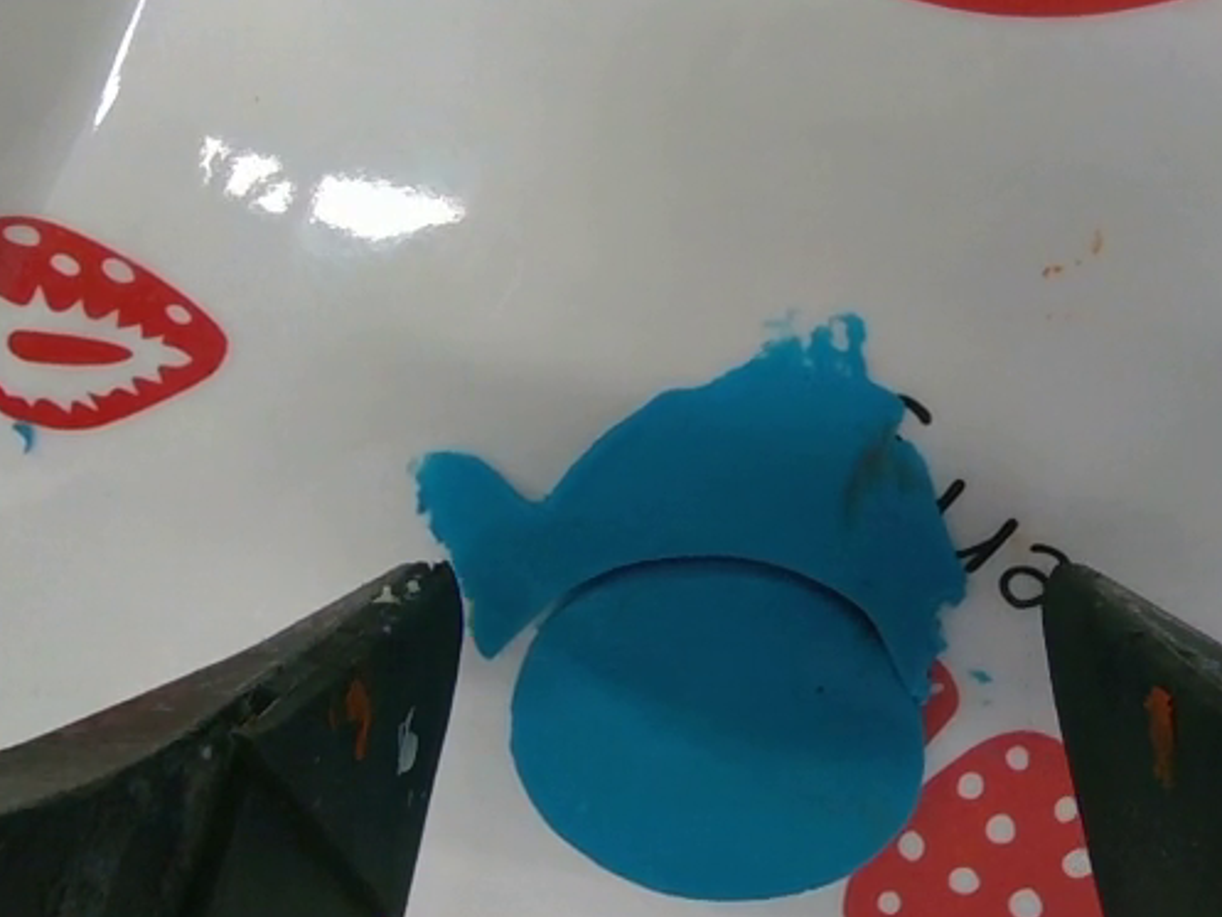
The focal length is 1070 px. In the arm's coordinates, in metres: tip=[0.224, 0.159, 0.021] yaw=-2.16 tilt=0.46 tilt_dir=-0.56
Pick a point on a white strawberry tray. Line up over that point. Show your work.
White strawberry tray: pixel (389, 151)
Where the gripper would land: (743, 576)
Offset right in the picture: about -0.045 m
Offset up in the picture: about 0.058 m
Picture right, in the arm's axes = (cos(yaw), sin(yaw)) = (cos(-2.16), sin(-2.16)) = (-0.556, -0.831)
Picture up, in the arm's axes = (-sin(yaw), cos(yaw)) = (0.831, -0.556)
Move = offset right * picture right + offset up * picture up = -0.045 * (-0.556, -0.831) + 0.058 * (0.831, -0.556) = (0.073, 0.005) m
New position = tip + move = (0.224, 0.159) + (0.073, 0.005) = (0.297, 0.164) m
Distance to move = sqrt(0.073^2 + 0.005^2) = 0.073 m
Lined up before moving (within 0.02 m)? 0.073 >= 0.02, so no
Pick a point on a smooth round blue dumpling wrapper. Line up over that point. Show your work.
Smooth round blue dumpling wrapper: pixel (714, 716)
Where the gripper would land: (743, 576)
Offset right in the picture: about -0.004 m
Offset up in the picture: about -0.024 m
Picture right, in the arm's axes = (cos(yaw), sin(yaw)) = (cos(-2.16), sin(-2.16)) = (-0.556, -0.831)
Picture up, in the arm's axes = (-sin(yaw), cos(yaw)) = (0.831, -0.556)
Move = offset right * picture right + offset up * picture up = -0.004 * (-0.556, -0.831) + (-0.024) * (0.831, -0.556) = (-0.018, 0.017) m
New position = tip + move = (0.224, 0.159) + (-0.018, 0.017) = (0.206, 0.176) m
Distance to move = sqrt((-0.018)^2 + 0.017^2) = 0.025 m
Lined up before moving (within 0.02 m)? 0.025 >= 0.02, so no
